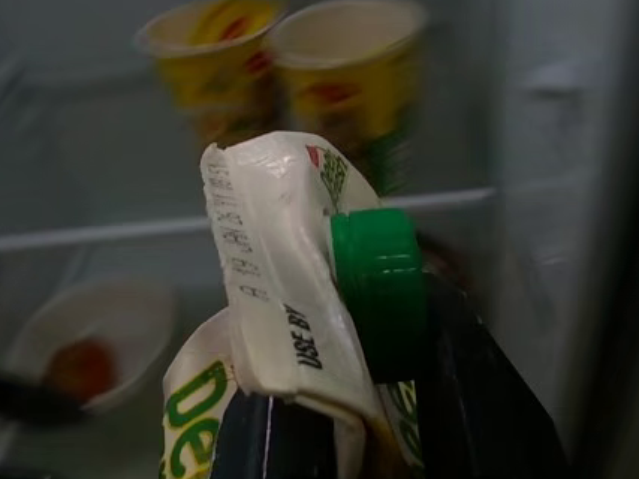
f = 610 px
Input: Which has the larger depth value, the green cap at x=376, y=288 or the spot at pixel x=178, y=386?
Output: The spot at pixel x=178, y=386
